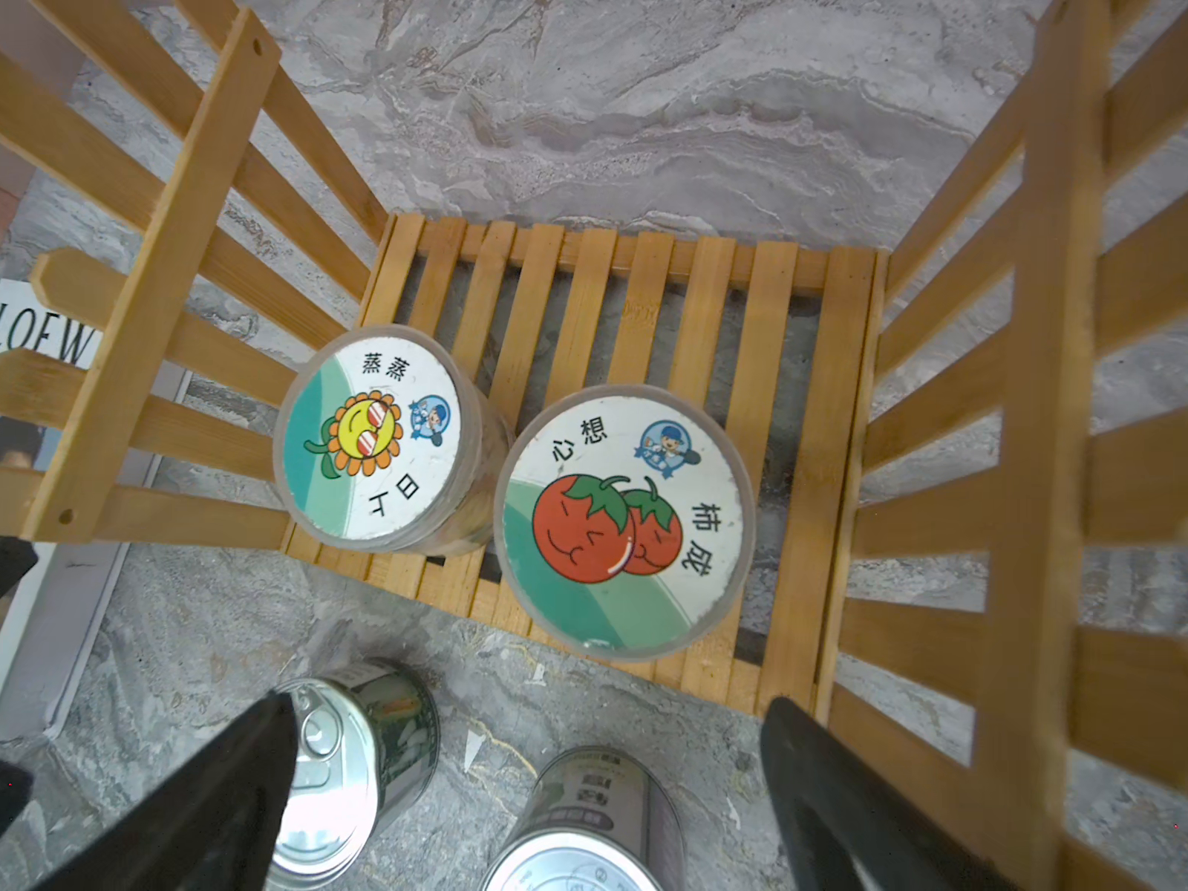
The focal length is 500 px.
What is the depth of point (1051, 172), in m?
0.125
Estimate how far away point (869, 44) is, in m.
0.294
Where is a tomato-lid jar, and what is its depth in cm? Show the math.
Location: (627, 503)
Edges: (495, 519), (754, 525)
Size in the image = sqrt((754 - 495)**2 + (525 - 519)**2) = 259 px
Real size ~ 8.2 cm
Distance = focal length * real size / size in the image = 500 * 8.2 / 259 = 15.8 cm
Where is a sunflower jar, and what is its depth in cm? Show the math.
Location: (389, 440)
Edges: (369, 551), (414, 330)
Size in the image = sqrt((414 - 369)**2 + (551 - 330)**2) = 226 px
Real size ~ 8.1 cm
Distance = focal length * real size / size in the image = 500 * 8.1 / 226 = 17.9 cm
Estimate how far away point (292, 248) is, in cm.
37.1
